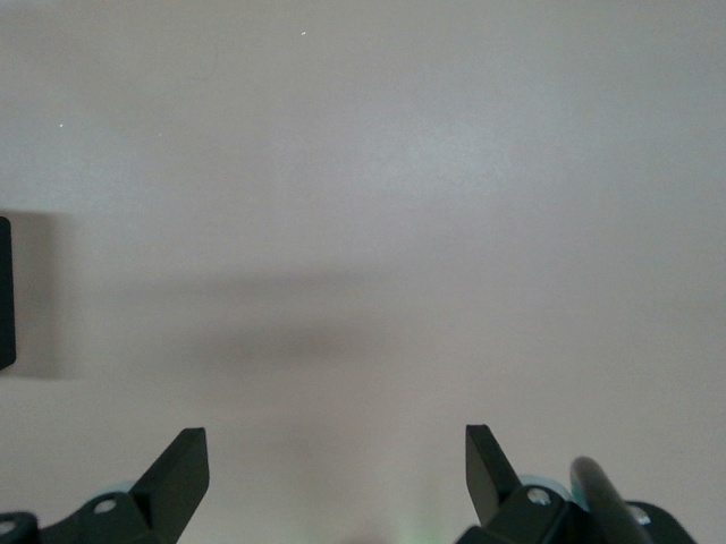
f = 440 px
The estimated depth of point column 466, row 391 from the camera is 25.7 in.
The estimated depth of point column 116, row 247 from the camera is 25.0 in.
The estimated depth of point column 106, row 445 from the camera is 26.8 in.
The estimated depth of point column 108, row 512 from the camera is 4.0 in.
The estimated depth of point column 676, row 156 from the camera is 23.5 in.
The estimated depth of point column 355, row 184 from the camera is 24.1 in.
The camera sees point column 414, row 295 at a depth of 25.0 in.
